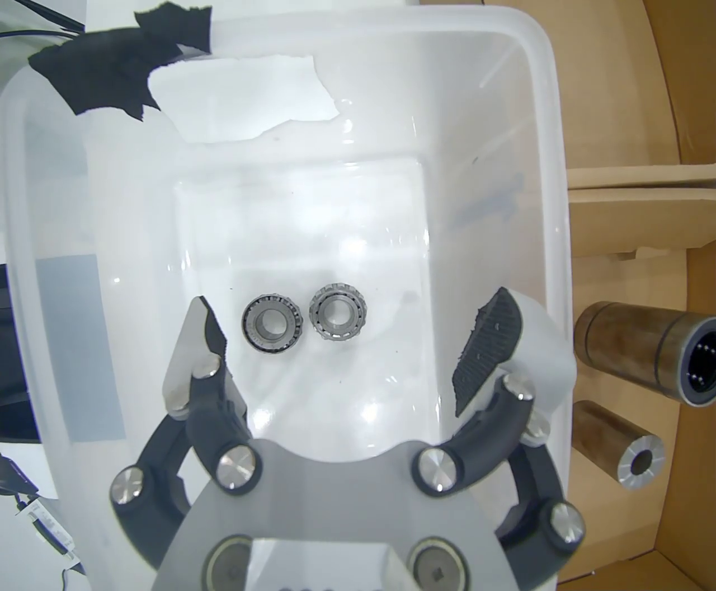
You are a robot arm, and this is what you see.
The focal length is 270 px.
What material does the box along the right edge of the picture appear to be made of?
It appears to be made of brown cardboard.

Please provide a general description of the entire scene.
A two-fingered gripper is positioned over a translucent white plastic bin that holds two round metal bearings. To the right, cylindrical metal parts rest in a brown cardboard box. Pieces of black and white material are attached near the upper left rim of the bin.

Which object has the greater depth, the darker bearing at <271, 323> or point <558, 287>?
The darker bearing at <271, 323>.

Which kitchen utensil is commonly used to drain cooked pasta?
A colander

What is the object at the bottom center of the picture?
A robotic gripper

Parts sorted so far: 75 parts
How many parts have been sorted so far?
75 parts

